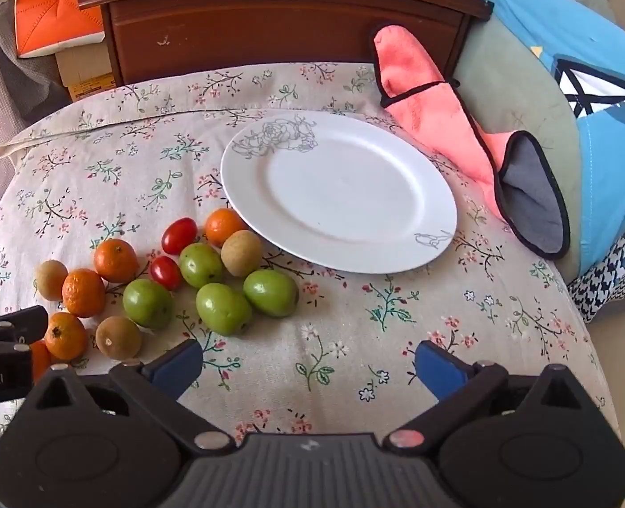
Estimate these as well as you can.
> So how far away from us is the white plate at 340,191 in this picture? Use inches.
Around 10.8in.
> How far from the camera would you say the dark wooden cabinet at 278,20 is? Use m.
It's about 0.306m away.
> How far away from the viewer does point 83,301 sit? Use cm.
17.2cm.
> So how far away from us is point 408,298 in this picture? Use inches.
Estimated at 9.0in.
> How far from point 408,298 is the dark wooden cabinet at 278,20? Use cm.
The distance is about 32.5cm.
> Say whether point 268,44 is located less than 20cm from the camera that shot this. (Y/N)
N
